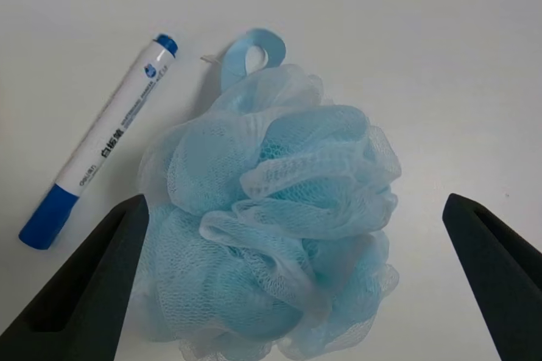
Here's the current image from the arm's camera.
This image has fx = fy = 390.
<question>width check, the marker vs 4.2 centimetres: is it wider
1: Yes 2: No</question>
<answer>2</answer>
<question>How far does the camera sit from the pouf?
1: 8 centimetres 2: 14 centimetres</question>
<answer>2</answer>
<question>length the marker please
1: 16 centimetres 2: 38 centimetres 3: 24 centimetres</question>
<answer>1</answer>
